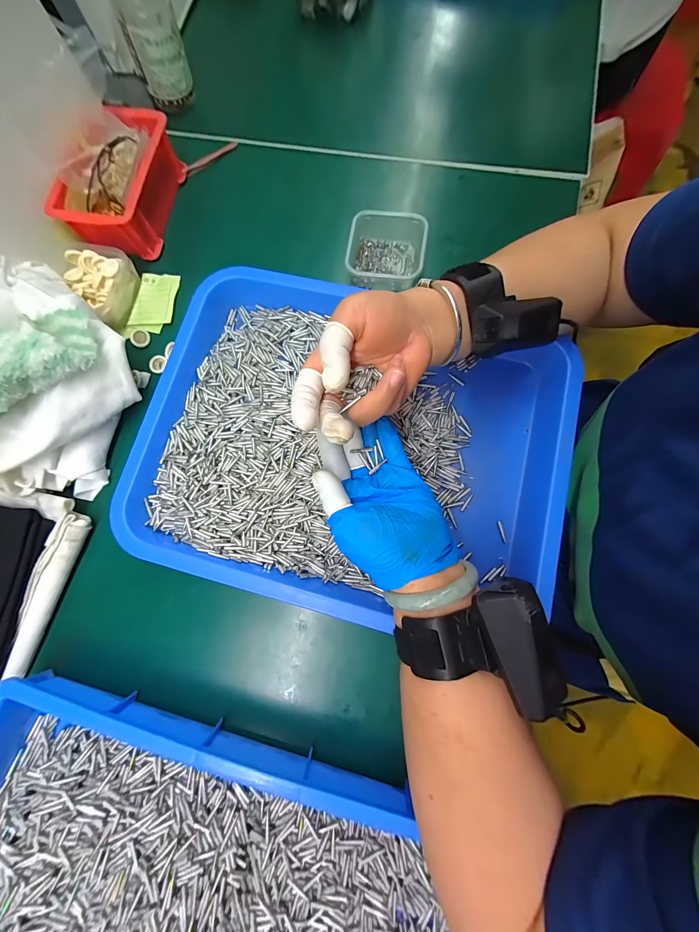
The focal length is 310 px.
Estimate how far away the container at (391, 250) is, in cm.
33.7
